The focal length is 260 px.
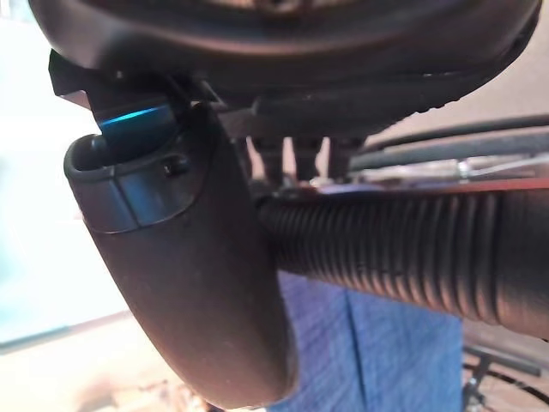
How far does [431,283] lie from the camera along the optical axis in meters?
0.07

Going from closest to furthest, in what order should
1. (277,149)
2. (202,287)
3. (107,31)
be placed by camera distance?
(107,31) → (202,287) → (277,149)

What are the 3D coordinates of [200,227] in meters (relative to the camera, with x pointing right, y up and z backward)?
(-0.016, -0.003, -0.058)

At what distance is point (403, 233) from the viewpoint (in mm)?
73

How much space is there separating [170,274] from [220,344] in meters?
0.03

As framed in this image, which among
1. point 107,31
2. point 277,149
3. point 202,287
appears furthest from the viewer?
point 277,149

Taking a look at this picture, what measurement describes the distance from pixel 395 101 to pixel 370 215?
0.03 metres

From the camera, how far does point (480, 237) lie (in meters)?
0.06

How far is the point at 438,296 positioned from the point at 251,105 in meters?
0.07

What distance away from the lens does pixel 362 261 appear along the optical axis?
0.251 ft

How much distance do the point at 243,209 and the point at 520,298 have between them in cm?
6.6

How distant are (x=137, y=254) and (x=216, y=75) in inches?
1.65

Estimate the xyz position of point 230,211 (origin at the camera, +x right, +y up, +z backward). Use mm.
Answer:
(-11, 1, -63)

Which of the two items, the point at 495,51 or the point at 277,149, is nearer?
the point at 495,51

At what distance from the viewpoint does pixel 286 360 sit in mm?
78

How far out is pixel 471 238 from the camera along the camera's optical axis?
0.208ft

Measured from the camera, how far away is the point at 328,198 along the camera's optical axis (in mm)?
95

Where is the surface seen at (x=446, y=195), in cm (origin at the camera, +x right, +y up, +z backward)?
(4.8, 0.5, -7.1)

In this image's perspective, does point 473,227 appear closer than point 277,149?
Yes

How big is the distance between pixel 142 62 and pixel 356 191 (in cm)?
7.1

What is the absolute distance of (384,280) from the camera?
74mm

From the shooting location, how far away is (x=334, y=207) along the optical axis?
0.293ft

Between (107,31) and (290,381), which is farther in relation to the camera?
(290,381)
